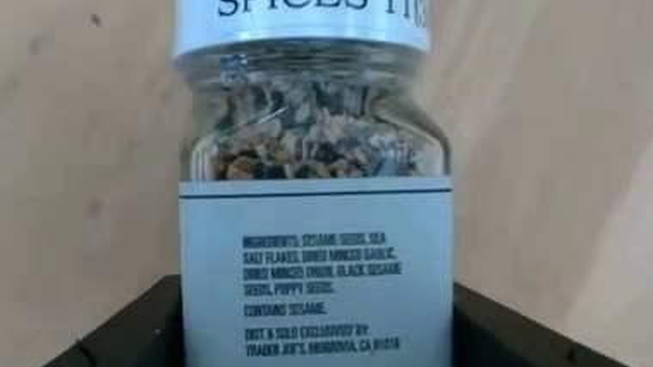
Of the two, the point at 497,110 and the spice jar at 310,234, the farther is the point at 497,110.
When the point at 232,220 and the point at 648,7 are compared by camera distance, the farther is the point at 648,7.
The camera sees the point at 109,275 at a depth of 0.136 metres.
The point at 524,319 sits 0.088 metres from the camera.
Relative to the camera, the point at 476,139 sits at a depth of 0.161 metres.
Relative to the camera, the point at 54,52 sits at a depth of 0.133 metres.
